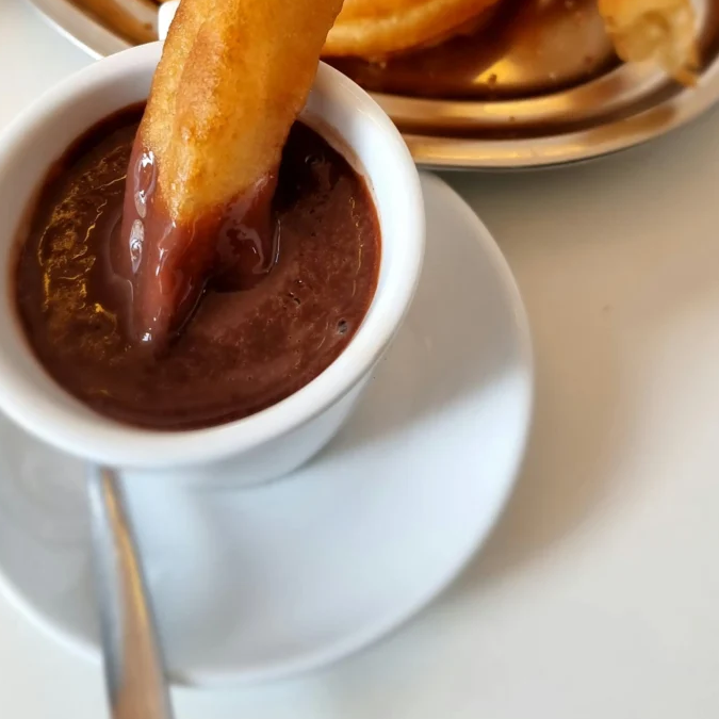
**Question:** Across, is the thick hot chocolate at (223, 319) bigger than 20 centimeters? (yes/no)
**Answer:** No

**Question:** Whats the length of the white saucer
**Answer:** 11.7 centimeters end to end.

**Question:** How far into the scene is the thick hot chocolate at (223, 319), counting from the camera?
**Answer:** Roughly 26.9 centimeters.

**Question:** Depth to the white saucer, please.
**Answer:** About 28.5 centimeters from the camera.

